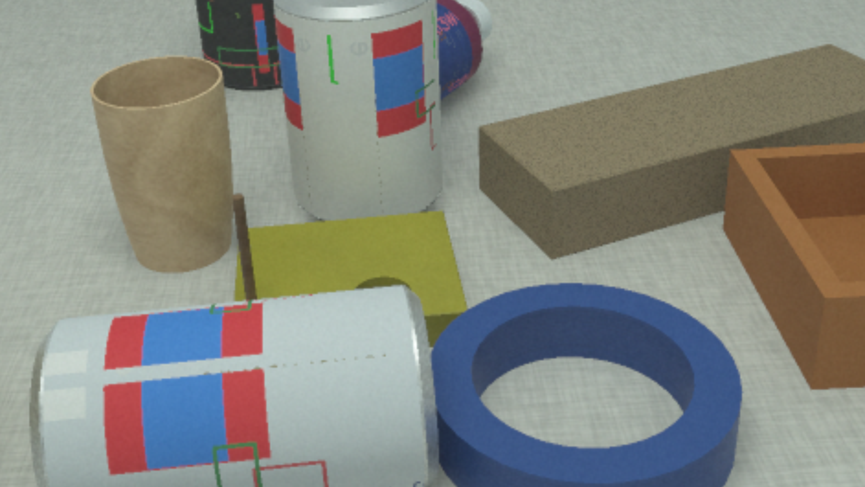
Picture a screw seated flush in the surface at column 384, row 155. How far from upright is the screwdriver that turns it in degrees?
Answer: 90°
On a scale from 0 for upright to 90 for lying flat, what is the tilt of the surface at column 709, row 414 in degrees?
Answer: 90°
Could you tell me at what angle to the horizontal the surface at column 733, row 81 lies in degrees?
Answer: 0°
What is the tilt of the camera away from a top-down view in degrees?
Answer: 58°
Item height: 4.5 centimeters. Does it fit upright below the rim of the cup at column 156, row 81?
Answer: yes
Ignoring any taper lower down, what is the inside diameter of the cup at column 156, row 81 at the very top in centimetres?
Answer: 5.4 centimeters
